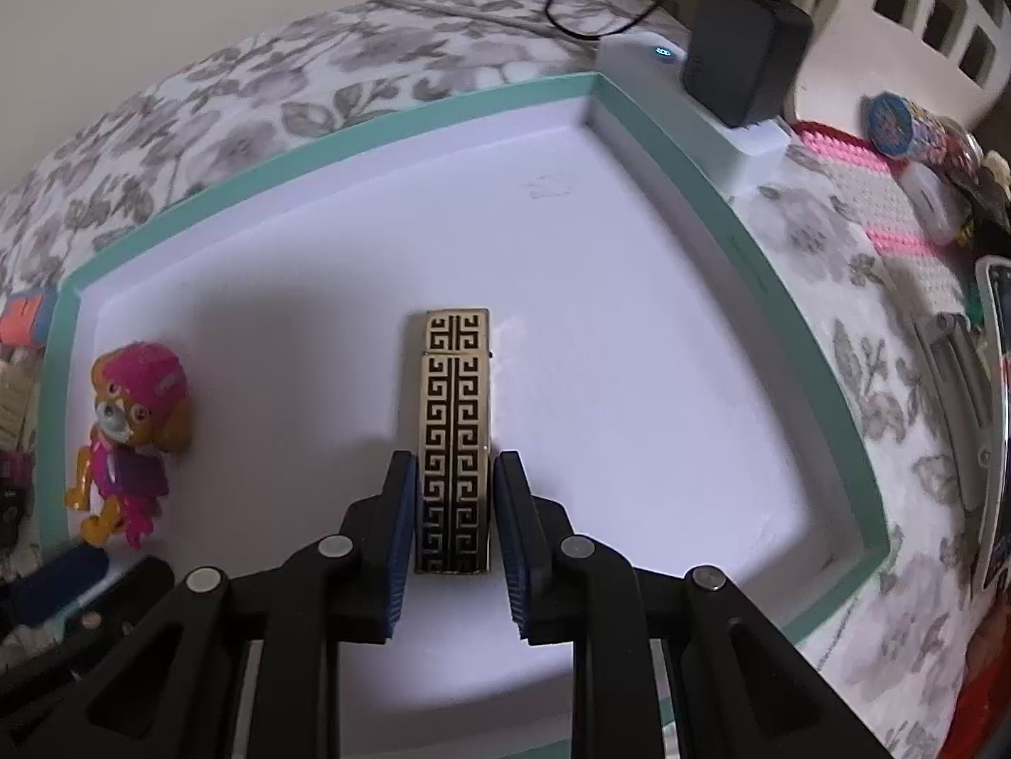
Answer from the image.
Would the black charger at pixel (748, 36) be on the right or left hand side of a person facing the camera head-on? Left.
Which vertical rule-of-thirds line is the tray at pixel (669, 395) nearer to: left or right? Right.
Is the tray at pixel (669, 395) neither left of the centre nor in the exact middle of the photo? Yes.
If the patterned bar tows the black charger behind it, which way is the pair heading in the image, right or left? Left.
